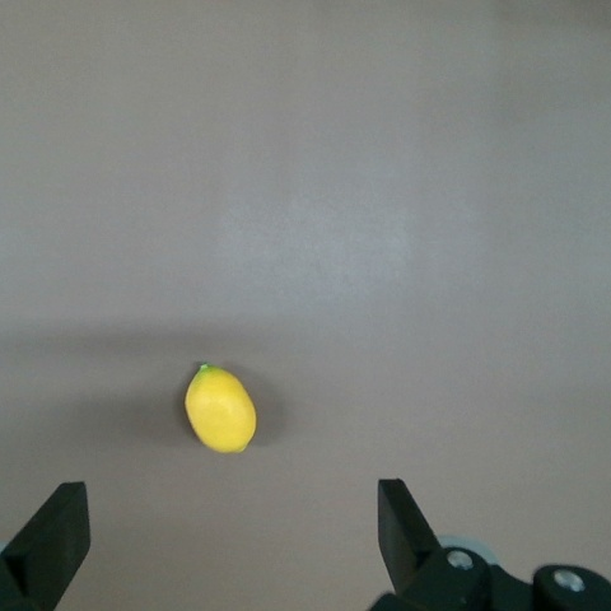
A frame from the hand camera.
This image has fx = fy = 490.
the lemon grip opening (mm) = 74
